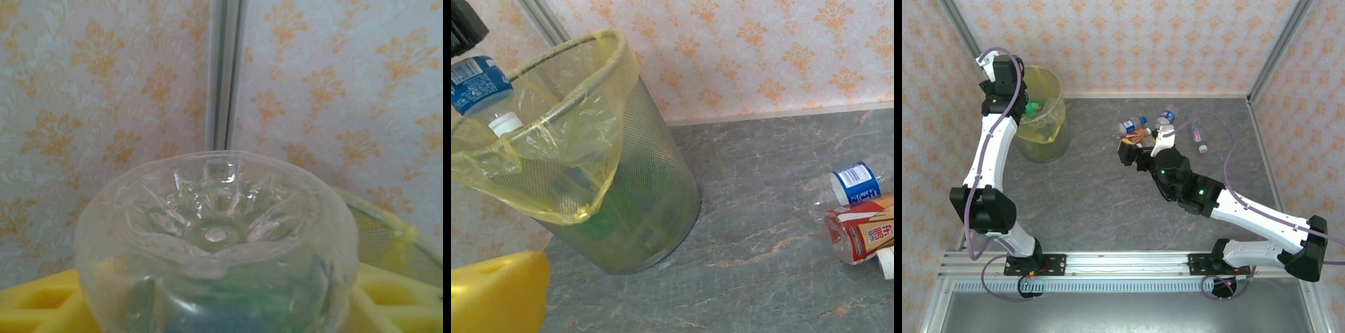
Along the tool axis, the red-orange labelled bottle at (878, 226) sits beyond the tool tip by 225 millimeters.
Relative to the jaws, the side-to-side position of the red-orange labelled bottle at (878, 226) is 164 millimeters right.
